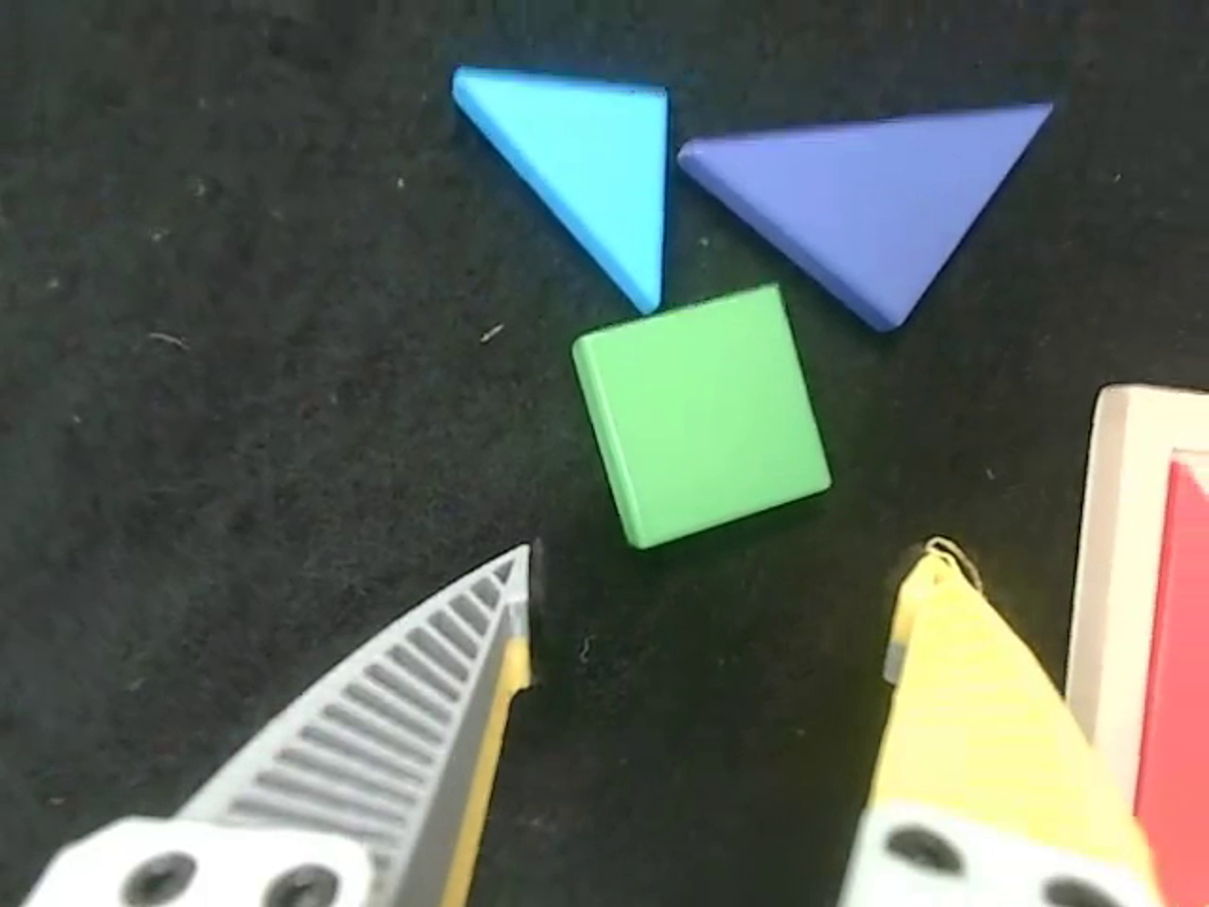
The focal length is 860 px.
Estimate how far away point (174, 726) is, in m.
0.14
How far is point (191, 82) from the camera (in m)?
0.13
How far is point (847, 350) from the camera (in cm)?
15.2
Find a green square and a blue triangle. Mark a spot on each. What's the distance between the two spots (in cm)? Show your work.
Green square: at (694, 392), depth ≈ 13.9 cm
Blue triangle: at (586, 142), depth ≈ 13.5 cm
Gap across the image ≈ 4.3 cm
Depth gap = 13.9 − 13.5 = 0.4 cm
Total distance = √(gap across the image² + depth gap²) = √(4.3² + 0.4²) = 4.3 cm
